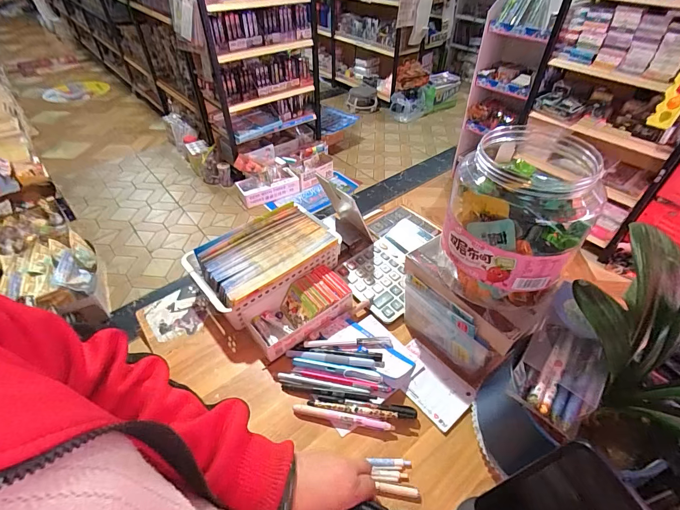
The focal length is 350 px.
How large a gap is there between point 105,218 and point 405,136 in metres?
2.118

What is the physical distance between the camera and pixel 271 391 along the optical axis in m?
0.512

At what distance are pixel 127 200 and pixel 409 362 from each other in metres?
2.323

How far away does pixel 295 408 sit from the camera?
48.9cm

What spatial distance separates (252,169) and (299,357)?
1.921 m

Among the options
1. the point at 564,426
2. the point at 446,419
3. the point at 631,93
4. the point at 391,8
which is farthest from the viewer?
the point at 391,8

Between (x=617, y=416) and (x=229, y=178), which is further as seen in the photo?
(x=229, y=178)

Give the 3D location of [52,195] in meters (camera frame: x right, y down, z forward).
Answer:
(-1.698, -0.351, 2.086)

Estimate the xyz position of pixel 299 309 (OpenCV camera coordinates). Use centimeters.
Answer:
(-6.7, 9.1, 58.2)

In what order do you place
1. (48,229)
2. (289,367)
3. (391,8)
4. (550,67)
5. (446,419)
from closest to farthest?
(446,419) → (289,367) → (550,67) → (48,229) → (391,8)

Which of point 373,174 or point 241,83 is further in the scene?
point 373,174

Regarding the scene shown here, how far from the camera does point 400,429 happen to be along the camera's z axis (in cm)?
47.0

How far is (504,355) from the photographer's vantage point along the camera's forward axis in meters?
0.427

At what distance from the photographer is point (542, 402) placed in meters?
0.344

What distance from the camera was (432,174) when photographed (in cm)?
231.9

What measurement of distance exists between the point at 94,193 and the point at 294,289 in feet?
7.506

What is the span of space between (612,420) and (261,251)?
0.531 metres

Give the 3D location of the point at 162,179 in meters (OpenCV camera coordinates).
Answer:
(-1.232, -0.520, 2.428)

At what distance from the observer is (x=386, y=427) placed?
1.517 feet

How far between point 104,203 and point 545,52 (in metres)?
2.549

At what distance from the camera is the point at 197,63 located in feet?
6.629

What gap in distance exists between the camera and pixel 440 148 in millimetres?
2549

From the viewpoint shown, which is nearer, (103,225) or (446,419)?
(446,419)
